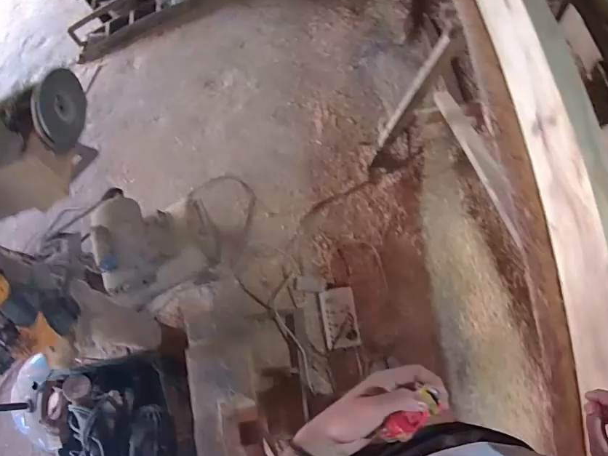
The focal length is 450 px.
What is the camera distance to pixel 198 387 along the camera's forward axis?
1020 millimetres

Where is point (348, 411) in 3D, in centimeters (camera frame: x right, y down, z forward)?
(4.0, 18.3, 41.9)

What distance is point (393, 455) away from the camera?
20.40 inches

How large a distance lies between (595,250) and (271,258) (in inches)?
45.44

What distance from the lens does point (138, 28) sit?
203.5cm

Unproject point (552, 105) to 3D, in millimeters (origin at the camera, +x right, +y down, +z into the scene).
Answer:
(425, -238, 692)

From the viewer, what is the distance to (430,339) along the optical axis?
1374 mm

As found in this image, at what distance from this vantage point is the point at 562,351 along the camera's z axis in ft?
2.325

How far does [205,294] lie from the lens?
1570 millimetres

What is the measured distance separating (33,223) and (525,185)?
2.008m

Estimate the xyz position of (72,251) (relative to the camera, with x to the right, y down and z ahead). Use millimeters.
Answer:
(-462, 26, 798)

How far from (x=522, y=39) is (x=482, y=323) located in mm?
928

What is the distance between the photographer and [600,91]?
2.804 ft

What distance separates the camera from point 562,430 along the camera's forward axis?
0.664 m

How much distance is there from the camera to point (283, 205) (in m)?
1.642

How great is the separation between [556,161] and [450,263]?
776 millimetres

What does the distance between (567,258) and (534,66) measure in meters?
0.378
